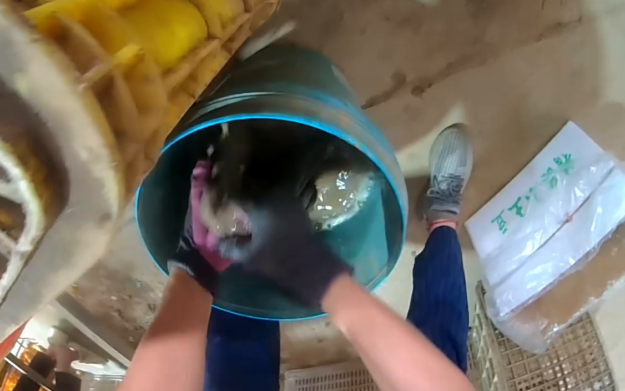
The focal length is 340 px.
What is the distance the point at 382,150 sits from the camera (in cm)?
32.3

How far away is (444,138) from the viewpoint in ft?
2.201

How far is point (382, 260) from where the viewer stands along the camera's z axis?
1.368 feet

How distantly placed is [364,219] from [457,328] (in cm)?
27.6

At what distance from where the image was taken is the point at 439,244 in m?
0.658

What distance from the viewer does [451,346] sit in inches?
20.29

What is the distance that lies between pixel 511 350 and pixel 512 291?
313mm

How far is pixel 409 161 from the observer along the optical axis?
72.8 cm

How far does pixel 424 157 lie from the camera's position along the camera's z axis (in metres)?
0.711

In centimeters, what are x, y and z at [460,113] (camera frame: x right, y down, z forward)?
(30.4, -16.6, 63.6)

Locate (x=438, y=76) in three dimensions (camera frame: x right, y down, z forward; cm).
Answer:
(24.8, -22.7, 60.1)

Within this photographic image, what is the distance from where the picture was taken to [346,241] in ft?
1.695

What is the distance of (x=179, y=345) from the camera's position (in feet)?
0.983

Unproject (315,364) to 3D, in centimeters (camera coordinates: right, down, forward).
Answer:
(3.1, 69.3, 130.0)
